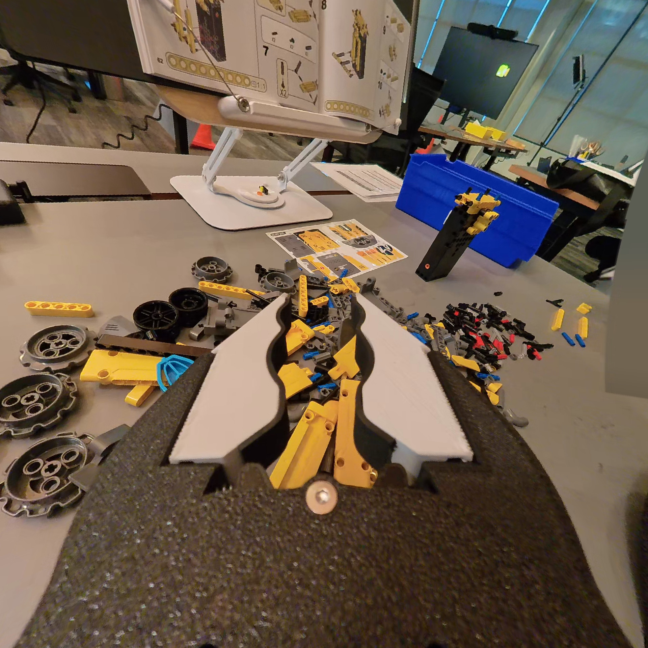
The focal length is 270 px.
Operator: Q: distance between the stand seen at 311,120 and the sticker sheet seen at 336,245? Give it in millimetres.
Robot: 155 millimetres or so.
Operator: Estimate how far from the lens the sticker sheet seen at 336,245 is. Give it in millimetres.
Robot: It's 410 millimetres away.
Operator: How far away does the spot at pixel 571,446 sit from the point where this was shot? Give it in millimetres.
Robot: Roughly 254 millimetres.
